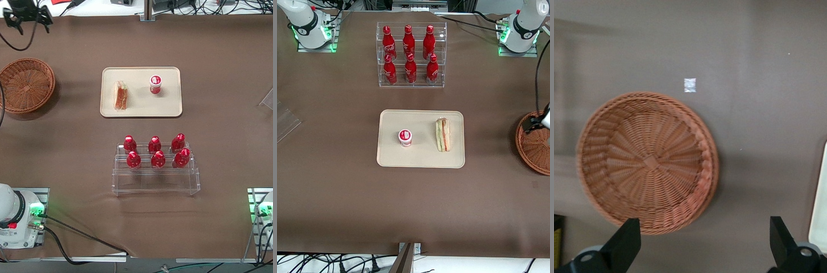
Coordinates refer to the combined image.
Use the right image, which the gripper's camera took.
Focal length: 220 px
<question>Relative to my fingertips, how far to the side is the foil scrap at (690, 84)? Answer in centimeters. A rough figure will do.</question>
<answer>5 cm left</answer>
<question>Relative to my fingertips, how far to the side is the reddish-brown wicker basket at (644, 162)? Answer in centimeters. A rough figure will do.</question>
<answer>15 cm left</answer>
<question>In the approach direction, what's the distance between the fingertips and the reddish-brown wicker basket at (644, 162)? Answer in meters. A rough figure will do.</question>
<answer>0.32 m</answer>
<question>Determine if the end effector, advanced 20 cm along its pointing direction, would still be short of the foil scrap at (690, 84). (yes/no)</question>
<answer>yes</answer>
